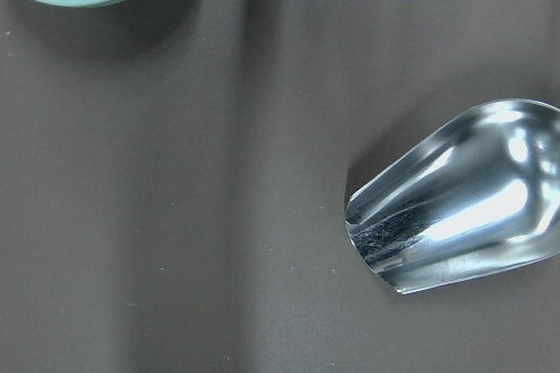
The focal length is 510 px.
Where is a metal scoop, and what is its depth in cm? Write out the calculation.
Location: (500, 189)
Endpoints: (469, 110), (514, 267)
Size in pixels = √((514 − 469)² + (267 − 110)²) = 163 px
Actual size ≈ 9.8 cm
Distance = focal length × actual size ÷ size in pixels = 510 × 9.8 ÷ 163 = 30.7 cm
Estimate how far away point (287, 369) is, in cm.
33.6
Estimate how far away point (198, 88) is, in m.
0.332
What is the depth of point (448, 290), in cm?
32.9
